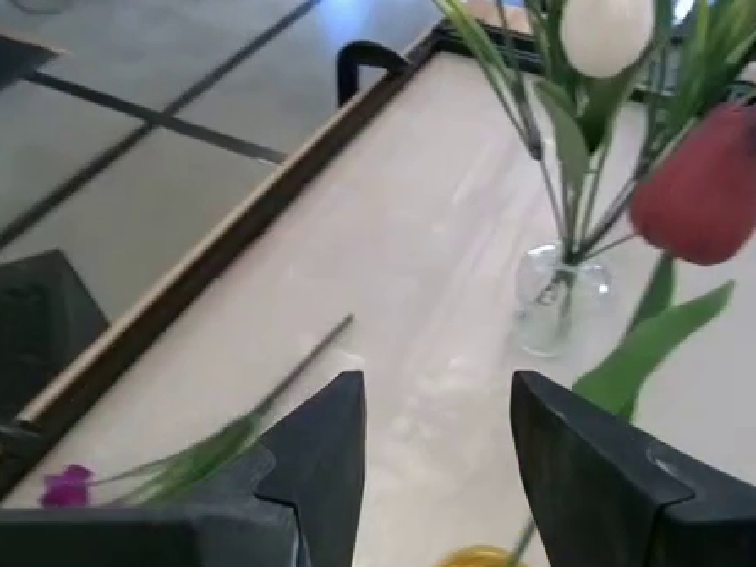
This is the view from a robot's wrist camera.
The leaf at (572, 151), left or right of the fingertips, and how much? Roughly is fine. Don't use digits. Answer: eighty-three millimetres right
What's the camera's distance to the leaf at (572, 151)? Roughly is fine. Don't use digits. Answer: two hundred seventy-seven millimetres
